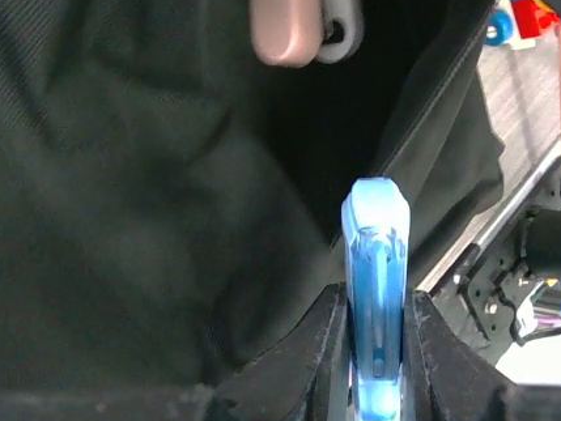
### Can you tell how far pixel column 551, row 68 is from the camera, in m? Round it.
Pixel column 551, row 68 sits about 0.50 m away.

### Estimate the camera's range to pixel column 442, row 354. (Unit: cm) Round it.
About 9 cm from the camera.

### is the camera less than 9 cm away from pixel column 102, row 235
No.

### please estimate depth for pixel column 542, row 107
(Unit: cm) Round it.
50 cm or so.

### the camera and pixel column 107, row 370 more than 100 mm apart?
Yes.

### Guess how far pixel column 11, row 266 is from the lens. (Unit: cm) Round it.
Roughly 18 cm from the viewpoint.

